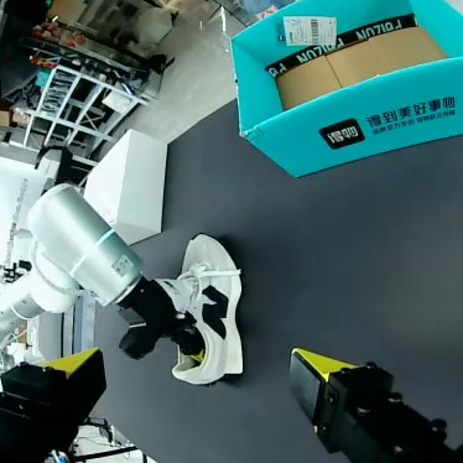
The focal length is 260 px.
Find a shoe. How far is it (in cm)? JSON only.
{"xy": [211, 275], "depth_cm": 46.4}
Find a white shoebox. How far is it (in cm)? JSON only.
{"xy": [125, 183], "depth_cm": 65.3}
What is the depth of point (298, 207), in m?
0.42
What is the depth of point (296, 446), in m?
0.33
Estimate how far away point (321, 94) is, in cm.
38.9
